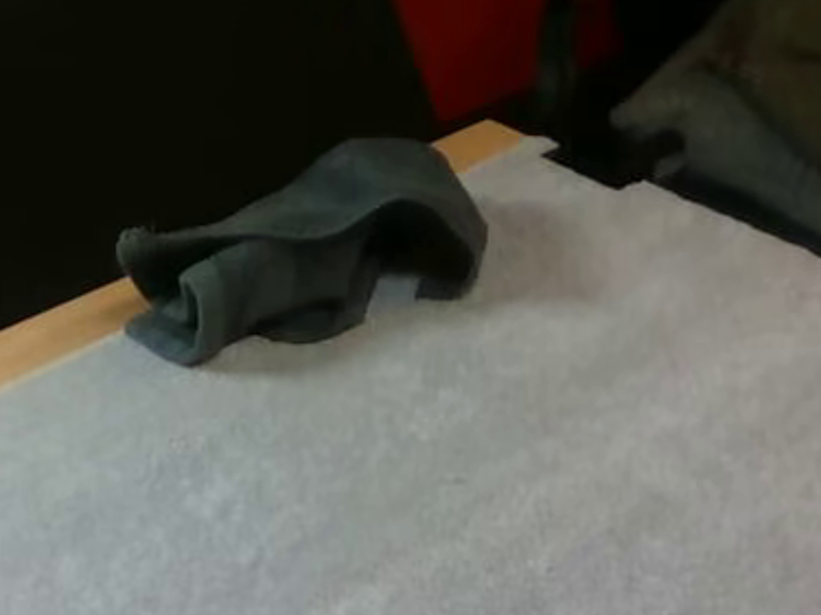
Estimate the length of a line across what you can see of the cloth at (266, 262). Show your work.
Physical span ≈ 19.2 cm
Endpoints: (150, 300), (469, 197)
Span in the image = sqrt((469 - 150)^2 + (300 - 197)^2) = 335 px
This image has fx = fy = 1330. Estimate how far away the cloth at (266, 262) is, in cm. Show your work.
Distance from the camera = focal length * physical span / span in the image = 1330 * 19.2 / 335 = 76.2 cm
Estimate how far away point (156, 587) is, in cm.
59.8
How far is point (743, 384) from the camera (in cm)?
69.7
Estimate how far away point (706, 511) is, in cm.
62.3
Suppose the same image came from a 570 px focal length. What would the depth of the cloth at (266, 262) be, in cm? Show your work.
Distance from the camera = focal length * physical span / span in the image = 570 * 19.2 / 335 = 32.7 cm
